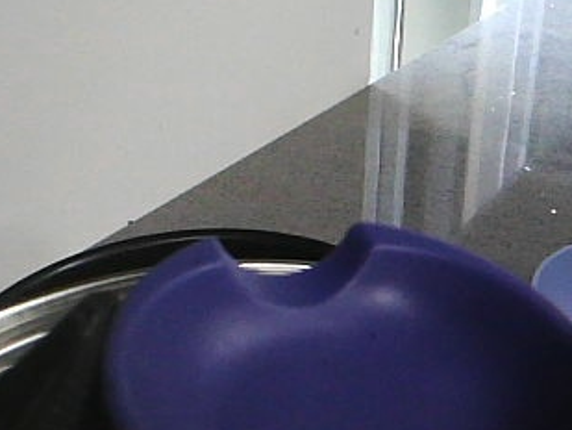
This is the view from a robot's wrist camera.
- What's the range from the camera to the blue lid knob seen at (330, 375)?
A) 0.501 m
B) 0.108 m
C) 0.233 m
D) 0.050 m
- B)
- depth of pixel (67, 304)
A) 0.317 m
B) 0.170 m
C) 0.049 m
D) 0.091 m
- A)
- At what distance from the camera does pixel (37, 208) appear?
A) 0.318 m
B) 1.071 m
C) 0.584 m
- C)
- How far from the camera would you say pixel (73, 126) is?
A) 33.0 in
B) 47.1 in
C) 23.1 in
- C)
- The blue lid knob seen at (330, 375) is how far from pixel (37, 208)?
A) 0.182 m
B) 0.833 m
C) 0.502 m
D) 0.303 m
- C)
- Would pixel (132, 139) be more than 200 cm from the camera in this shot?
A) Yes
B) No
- B)
